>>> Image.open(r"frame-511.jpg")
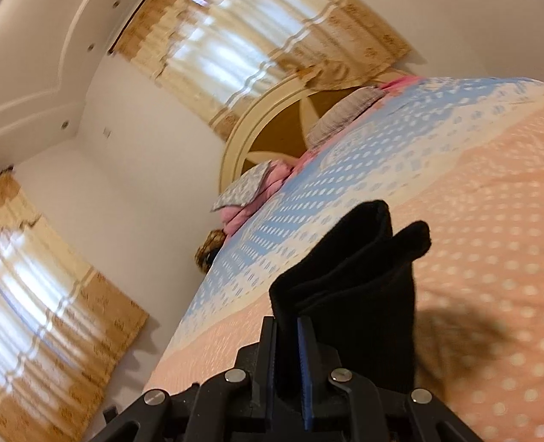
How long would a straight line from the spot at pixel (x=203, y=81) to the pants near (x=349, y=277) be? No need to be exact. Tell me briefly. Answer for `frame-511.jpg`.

About 2.1 m.

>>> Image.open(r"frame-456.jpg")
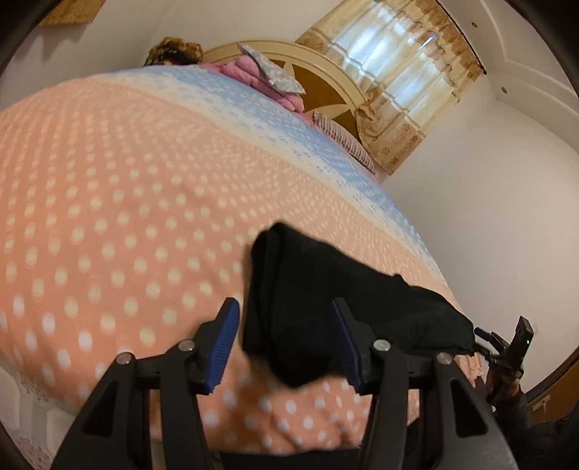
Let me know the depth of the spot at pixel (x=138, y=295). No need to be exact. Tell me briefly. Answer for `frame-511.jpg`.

Its depth is about 1.8 m.

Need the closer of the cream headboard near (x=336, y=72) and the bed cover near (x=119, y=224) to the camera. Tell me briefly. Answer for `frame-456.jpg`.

The bed cover is closer to the camera.

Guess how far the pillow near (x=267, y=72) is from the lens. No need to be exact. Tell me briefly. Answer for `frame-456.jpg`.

I'd estimate 1.0 m.

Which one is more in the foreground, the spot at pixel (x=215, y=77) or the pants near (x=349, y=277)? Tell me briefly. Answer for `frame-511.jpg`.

The pants near (x=349, y=277) is closest.

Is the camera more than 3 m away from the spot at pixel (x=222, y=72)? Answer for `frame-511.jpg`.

no

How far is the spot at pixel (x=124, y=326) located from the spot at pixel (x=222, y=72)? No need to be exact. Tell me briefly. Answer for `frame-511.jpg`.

About 2.0 m.

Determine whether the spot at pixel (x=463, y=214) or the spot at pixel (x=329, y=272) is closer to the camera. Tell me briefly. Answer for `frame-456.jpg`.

The spot at pixel (x=329, y=272) is nearer.

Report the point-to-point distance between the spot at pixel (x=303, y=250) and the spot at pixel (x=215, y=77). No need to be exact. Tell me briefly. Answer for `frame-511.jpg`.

Around 1.7 m.

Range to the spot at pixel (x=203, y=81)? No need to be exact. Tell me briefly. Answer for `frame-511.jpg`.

Roughly 1.8 m from the viewpoint.

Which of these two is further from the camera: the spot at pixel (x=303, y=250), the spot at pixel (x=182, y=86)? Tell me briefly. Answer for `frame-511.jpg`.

The spot at pixel (x=182, y=86) is more distant.

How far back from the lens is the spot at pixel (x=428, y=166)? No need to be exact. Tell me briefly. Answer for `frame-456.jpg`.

About 1.9 m from the camera.

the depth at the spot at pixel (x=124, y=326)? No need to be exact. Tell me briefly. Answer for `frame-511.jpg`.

It's about 1.5 m away.

